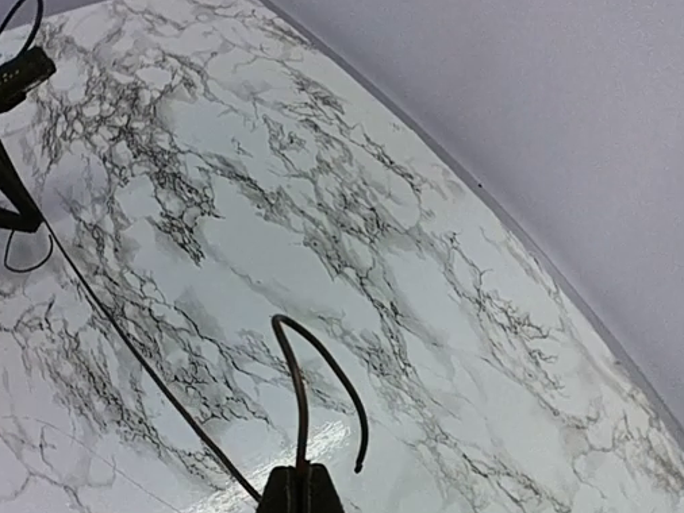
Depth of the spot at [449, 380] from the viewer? That's 391 millimeters.
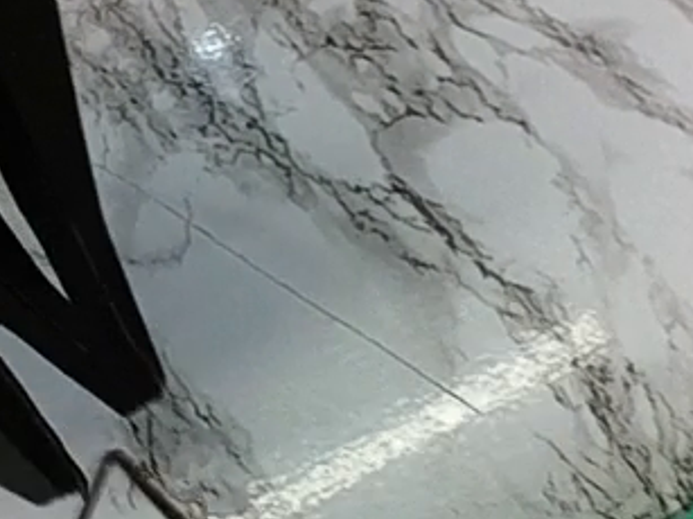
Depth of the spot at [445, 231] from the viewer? That's 254 millimeters.
